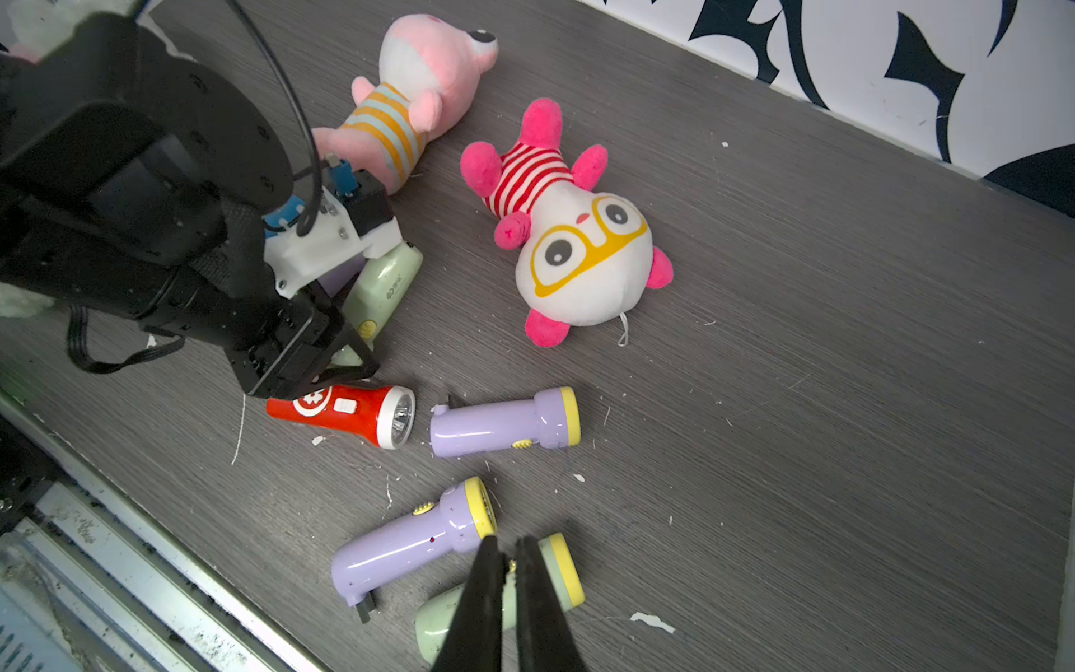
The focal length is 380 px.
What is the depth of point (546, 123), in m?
0.33
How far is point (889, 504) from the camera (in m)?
0.32
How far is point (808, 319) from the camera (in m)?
0.36
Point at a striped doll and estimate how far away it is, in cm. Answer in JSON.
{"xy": [591, 260], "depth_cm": 29.0}
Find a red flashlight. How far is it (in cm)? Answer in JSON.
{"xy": [375, 414], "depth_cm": 29.2}
